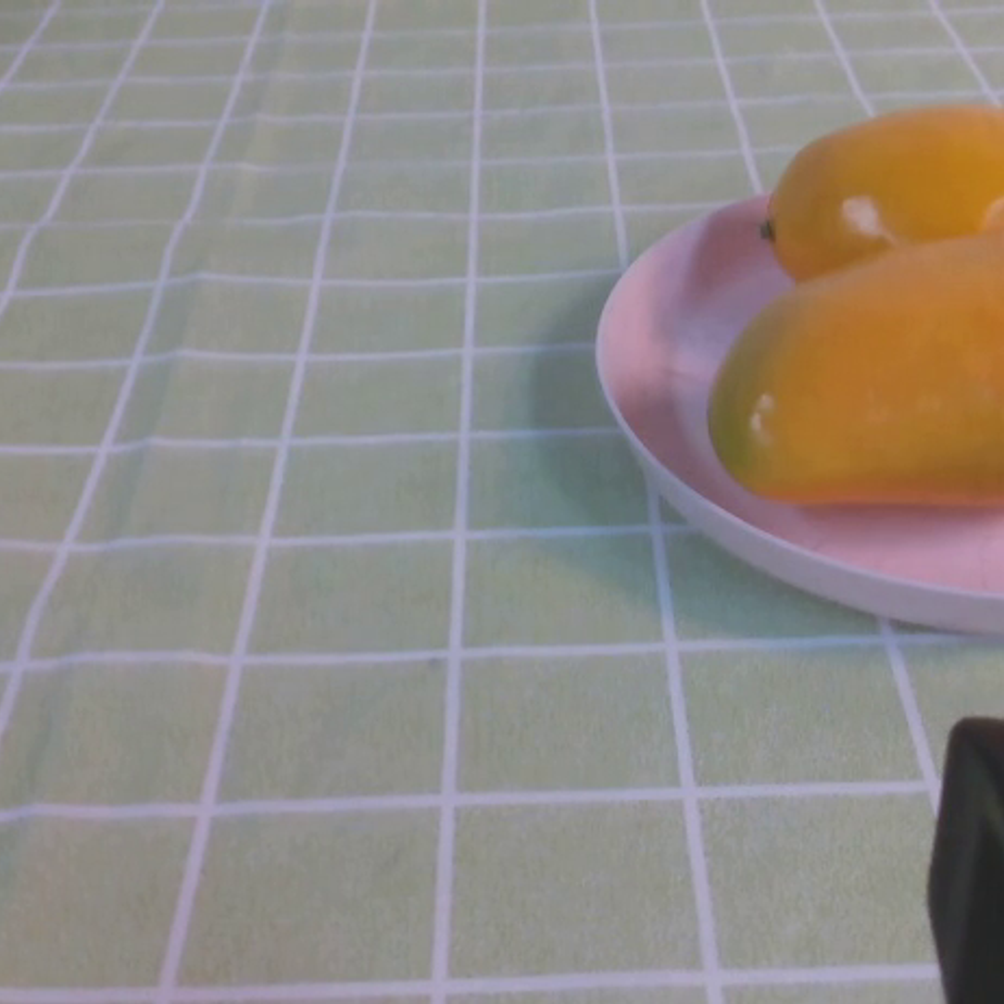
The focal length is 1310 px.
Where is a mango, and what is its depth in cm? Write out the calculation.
Pixel: (998, 368)
Opposite edges: (971, 237), (971, 505)
Size in the image = 505 − 237 = 268 px
Physical size ≈ 6.1 cm
Distance = focal length × physical size / size in the image = 1310 × 6.1 / 268 = 29.8 cm
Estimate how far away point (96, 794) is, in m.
0.265
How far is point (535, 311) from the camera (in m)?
0.388
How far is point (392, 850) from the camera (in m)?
0.251
